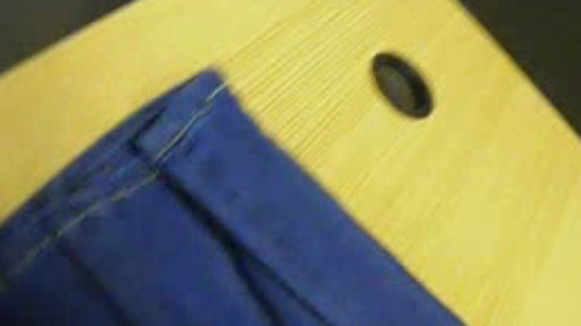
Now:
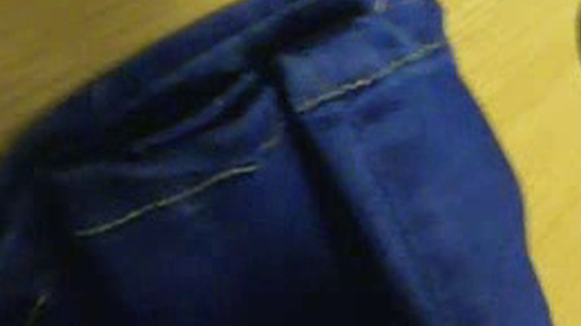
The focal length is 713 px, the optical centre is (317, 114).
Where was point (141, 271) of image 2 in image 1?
[115, 250]
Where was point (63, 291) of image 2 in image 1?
[78, 265]
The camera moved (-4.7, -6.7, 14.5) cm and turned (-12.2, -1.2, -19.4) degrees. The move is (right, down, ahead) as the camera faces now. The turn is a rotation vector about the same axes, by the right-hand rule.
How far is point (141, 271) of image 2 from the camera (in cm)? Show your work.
Match in image 1: (115, 250)
Lens distortion: too large to triangulate
Depth by eye ~ 15.2 cm
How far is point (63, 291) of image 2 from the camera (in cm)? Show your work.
Match in image 1: (78, 265)
Lens distortion: too large to triangulate
Depth by eye ~ 14.0 cm
